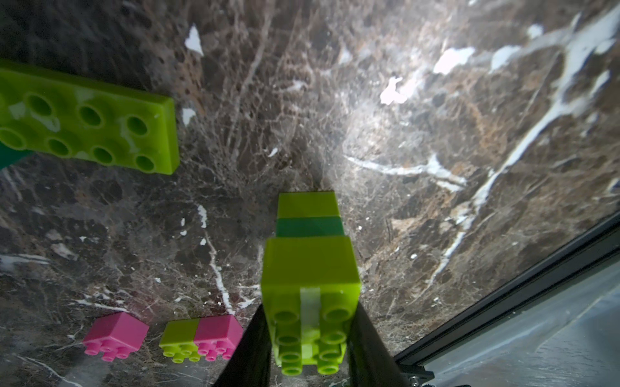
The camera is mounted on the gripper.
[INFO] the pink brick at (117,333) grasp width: 4.3 cm
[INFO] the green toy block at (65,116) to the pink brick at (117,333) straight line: 18.5 cm
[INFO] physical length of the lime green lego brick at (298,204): 3.1 cm
